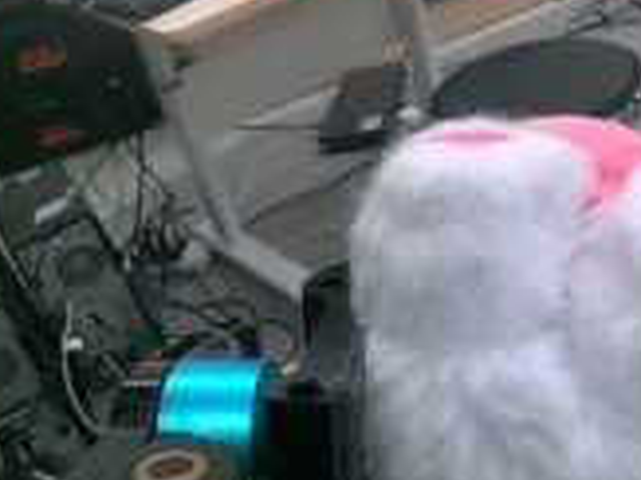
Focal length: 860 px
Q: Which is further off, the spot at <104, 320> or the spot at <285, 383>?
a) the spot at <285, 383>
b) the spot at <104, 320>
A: b)
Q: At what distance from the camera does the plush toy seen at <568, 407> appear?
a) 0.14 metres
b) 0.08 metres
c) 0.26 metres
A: b)
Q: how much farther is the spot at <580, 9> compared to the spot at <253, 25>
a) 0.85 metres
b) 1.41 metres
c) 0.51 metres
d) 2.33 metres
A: a)
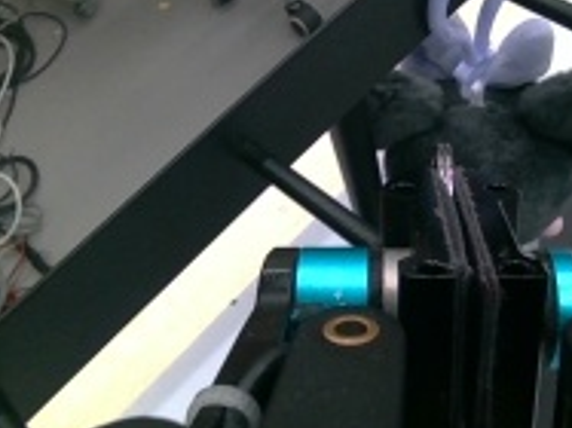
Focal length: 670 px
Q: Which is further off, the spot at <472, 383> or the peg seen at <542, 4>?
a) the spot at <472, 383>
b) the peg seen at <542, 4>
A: b)
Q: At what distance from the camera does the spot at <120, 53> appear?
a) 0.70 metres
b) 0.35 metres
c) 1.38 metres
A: c)
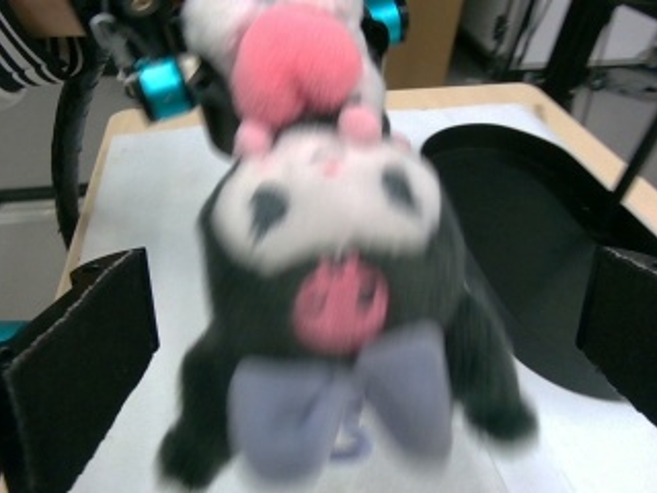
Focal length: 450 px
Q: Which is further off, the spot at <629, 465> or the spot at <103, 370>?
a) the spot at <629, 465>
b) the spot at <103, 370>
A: a)
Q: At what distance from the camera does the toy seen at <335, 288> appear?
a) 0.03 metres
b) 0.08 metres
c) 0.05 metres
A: b)
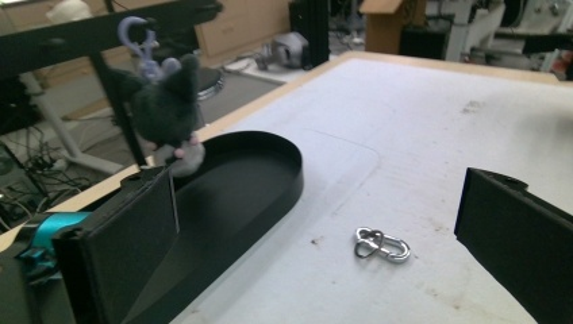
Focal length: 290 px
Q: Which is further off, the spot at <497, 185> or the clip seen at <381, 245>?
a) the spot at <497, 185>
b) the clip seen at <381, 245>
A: b)
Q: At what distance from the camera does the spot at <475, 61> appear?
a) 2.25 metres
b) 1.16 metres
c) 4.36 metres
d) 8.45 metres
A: a)
